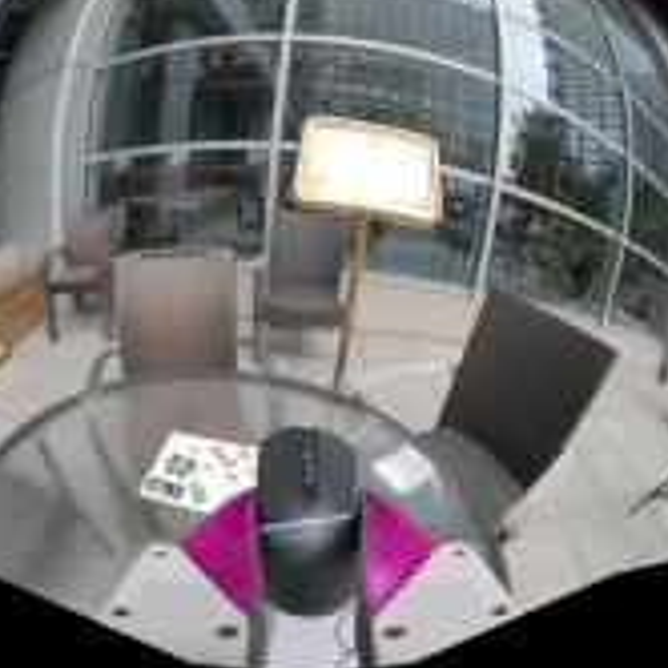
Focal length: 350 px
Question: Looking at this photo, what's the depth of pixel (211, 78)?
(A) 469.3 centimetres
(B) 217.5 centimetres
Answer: (B) 217.5 centimetres

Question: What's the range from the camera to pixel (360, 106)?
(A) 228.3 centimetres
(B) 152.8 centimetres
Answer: (A) 228.3 centimetres

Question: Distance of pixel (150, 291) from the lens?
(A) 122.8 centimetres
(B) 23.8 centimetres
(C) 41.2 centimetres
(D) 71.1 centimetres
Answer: (A) 122.8 centimetres

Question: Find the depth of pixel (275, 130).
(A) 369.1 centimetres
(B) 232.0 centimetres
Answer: (B) 232.0 centimetres

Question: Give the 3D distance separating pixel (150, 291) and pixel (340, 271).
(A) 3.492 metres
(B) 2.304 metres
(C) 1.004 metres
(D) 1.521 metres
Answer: (D) 1.521 metres

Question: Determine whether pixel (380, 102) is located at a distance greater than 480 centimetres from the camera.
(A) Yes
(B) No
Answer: (B) No

